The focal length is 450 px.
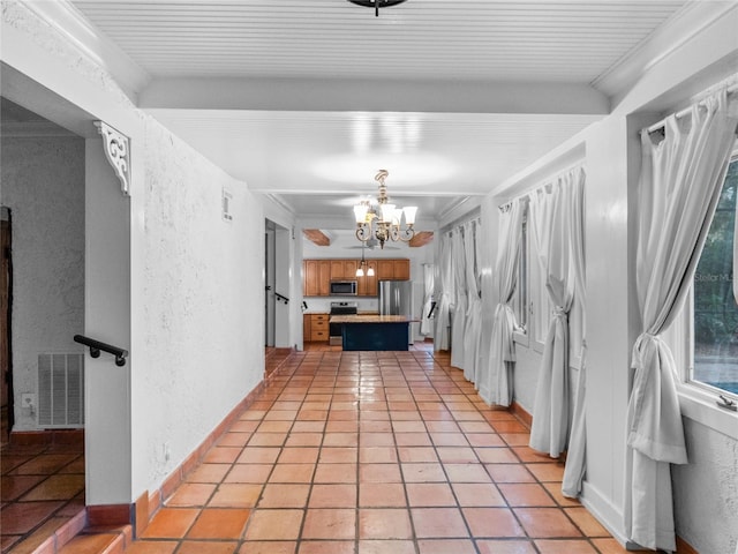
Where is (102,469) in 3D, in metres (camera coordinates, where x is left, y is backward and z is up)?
(1.32, -2.24, -0.95)

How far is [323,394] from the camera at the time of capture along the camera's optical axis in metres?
5.12

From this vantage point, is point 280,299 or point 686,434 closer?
point 686,434

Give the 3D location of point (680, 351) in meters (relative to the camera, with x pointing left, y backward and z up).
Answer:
(-1.52, -2.22, -0.36)

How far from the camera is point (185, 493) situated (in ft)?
9.11

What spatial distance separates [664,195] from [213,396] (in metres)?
3.24

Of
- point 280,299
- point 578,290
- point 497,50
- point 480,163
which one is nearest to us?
point 497,50

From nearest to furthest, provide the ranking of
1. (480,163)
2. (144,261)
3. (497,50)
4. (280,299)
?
1. (497,50)
2. (144,261)
3. (480,163)
4. (280,299)

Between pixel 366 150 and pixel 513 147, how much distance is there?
1016mm

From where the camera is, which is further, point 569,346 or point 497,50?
point 569,346

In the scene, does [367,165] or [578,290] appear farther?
[367,165]

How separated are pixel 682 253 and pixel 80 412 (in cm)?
370

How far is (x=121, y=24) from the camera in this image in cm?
184

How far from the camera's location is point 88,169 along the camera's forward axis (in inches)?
88.4

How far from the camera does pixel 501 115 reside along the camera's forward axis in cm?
247

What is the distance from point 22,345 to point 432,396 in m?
3.71

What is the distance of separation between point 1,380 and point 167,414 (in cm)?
144

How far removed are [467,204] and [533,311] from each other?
6.90 feet

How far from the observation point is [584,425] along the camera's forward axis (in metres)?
2.75

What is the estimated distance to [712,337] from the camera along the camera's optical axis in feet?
6.86

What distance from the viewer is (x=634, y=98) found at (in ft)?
7.20

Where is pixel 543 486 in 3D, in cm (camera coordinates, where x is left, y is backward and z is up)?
(-111, -288, -133)

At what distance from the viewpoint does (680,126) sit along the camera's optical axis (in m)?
2.03
